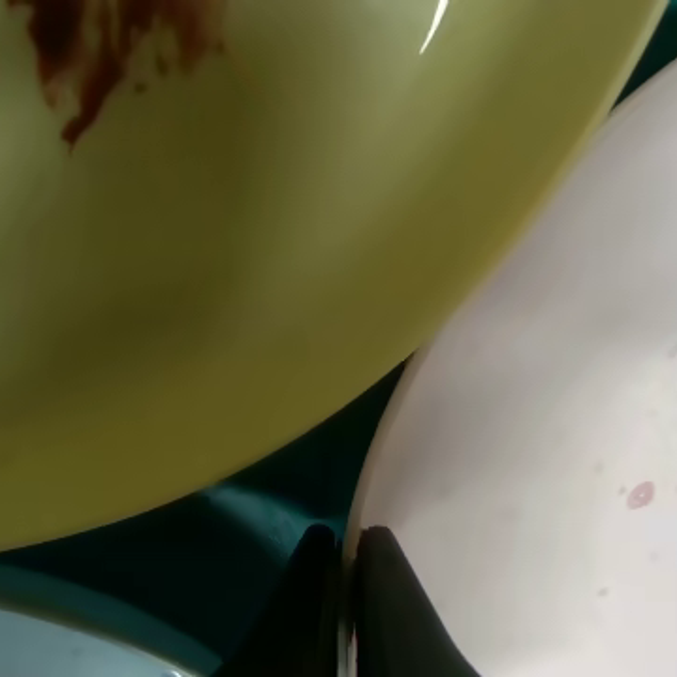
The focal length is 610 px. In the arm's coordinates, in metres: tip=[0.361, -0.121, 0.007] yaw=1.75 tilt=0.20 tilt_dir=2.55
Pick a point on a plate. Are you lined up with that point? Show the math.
Plate: at (655, 471)
Spot straight below the gripper: (336, 531)
Gap right in the image: about 0.057 m
Gap up in the image: about 0.007 m
Image right, in the arm's axes = (cos(yaw), sin(yaw)) = (cos(1.75), sin(1.75)) = (-0.178, 0.984)
Image up, in the arm's axes = (-sin(yaw), cos(yaw)) = (-0.984, -0.178)
Move = gap right * image right + gap up * image up = 0.057 * (-0.178, 0.984) + 0.007 * (-0.984, -0.178) = (-0.017, 0.055) m
Target = tip + move = (0.361, -0.121) + (-0.017, 0.055) = (0.344, -0.066) m
Length of the move = sqrt((-0.017)^2 + 0.055^2) = 0.058 m
Lined up (within 0.02 m)? 0.058 >= 0.02, so no
